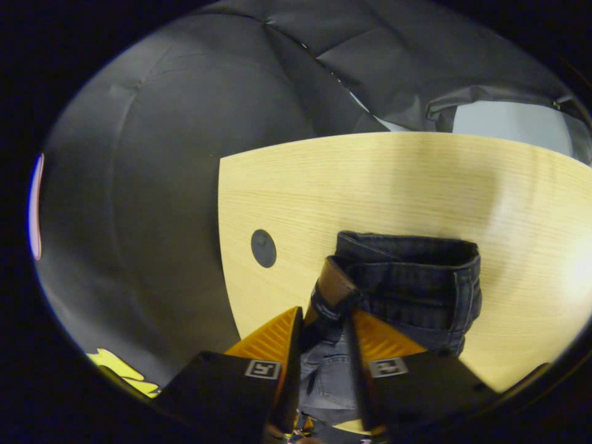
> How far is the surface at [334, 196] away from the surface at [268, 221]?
4.5 in
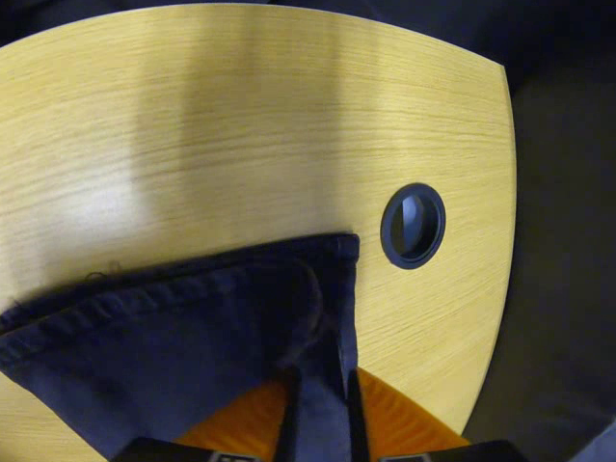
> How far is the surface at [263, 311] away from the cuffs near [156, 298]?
1.7 in
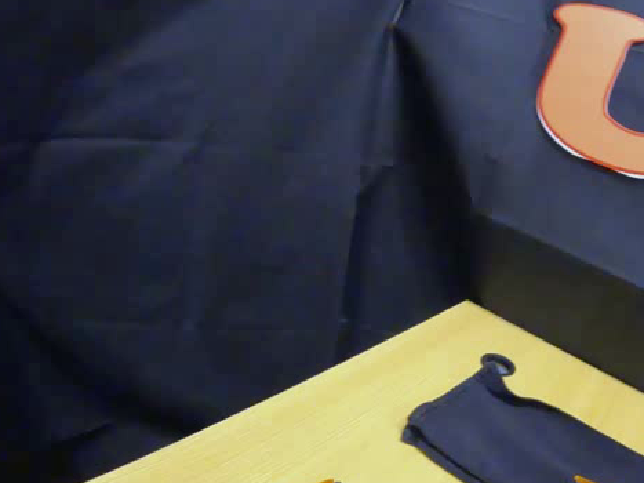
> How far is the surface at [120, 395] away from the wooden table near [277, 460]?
23.7 in
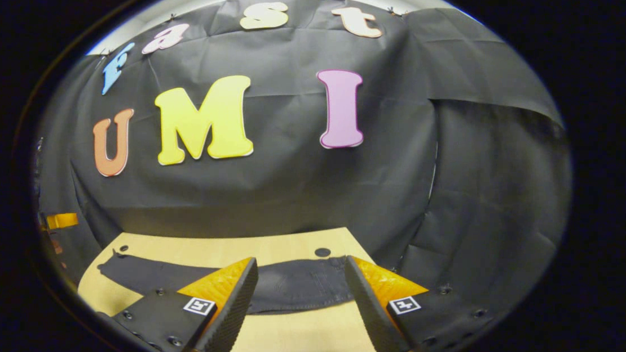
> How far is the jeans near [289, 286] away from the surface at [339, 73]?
31.0 in
